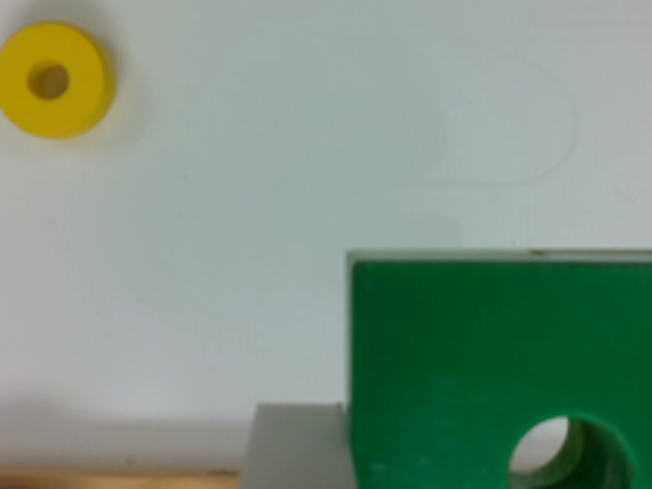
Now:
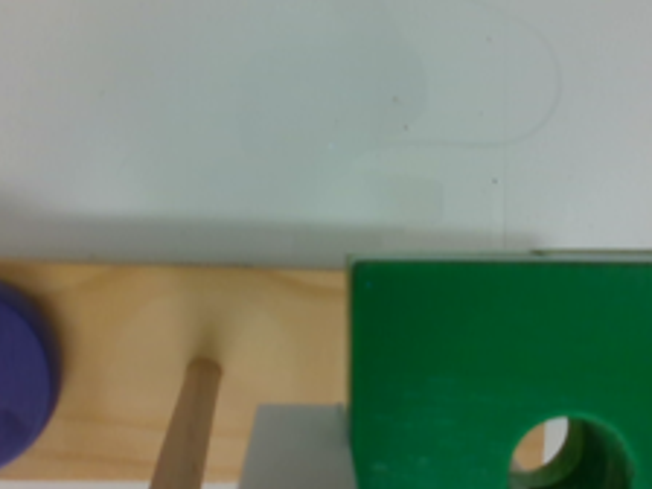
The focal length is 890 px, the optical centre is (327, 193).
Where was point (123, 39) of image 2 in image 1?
[162, 248]
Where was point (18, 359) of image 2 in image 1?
out of view
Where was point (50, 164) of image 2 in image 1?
[90, 370]
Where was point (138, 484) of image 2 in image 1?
out of view
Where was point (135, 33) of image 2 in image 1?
[174, 242]
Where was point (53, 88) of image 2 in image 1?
[94, 297]
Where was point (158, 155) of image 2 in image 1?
[195, 360]
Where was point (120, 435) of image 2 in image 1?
out of view
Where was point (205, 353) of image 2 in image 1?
out of view
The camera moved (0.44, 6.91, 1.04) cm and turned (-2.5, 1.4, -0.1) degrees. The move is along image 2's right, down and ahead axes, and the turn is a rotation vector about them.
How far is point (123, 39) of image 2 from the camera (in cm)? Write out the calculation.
Same point in image 1: (162, 248)
Lens distortion: small
Corrected for the turn = (162, 248) rotated by (2.5, -1.4, 0.1) degrees = (140, 209)
Shift in y = 209 - 39 = 170 px
Pixels from centre = 209 - 193 = 16 px
Depth = (focal length · move down - pixels from centre · move ahead) / shift = (890 · 6.91 - 16 · 1.04) / 170 = (6149.9 - 16.64) / 170 = 6133.26 / 170 = 36.1 cm
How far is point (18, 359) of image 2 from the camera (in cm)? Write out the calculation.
Same point in image 1: out of view, so can't triangulate
Depth by eye ≈ 33.1 cm
